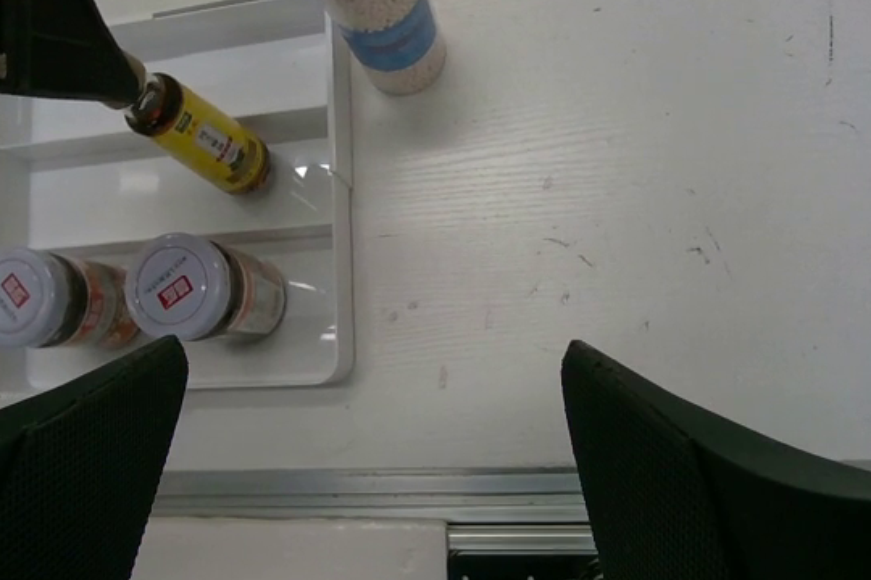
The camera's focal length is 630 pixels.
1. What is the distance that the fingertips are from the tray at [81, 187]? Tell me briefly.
Measured from the fingertips, the tray is 16.5 in away.
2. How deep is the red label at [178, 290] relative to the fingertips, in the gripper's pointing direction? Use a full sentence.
The forward offset of the red label at [178, 290] from the gripper's fingertips along the gripper's pointing direction is 5.4 in.
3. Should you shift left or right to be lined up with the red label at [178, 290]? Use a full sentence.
Compared with the jaws, the red label at [178, 290] is off to the left.
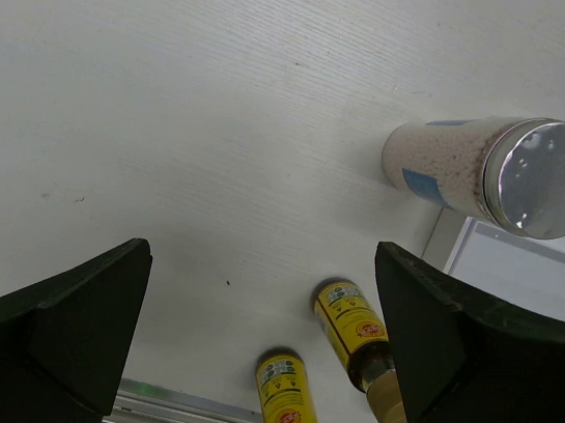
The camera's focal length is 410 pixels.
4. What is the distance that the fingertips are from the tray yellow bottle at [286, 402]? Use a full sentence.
Measured from the fingertips, the tray yellow bottle at [286, 402] is 7.2 in away.
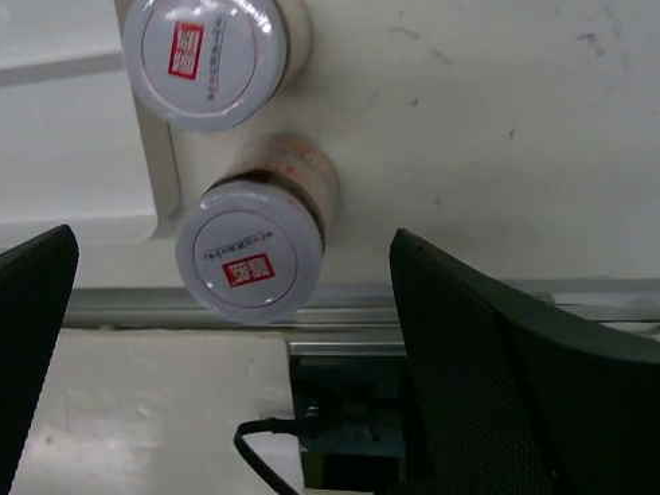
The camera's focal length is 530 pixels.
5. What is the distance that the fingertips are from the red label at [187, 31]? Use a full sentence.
Measured from the fingertips, the red label at [187, 31] is 3.3 in away.
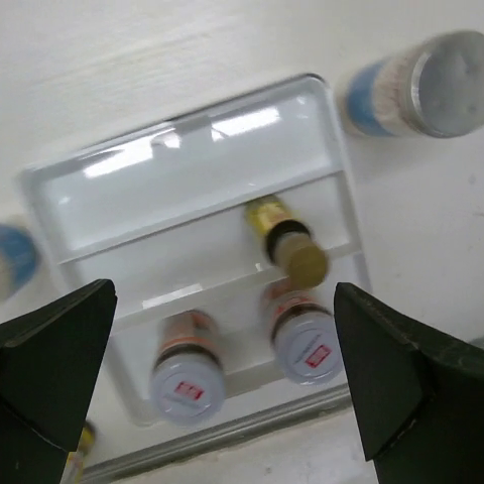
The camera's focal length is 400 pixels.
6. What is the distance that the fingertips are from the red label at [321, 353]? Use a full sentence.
Measured from the fingertips, the red label at [321, 353] is 7.7 in away.
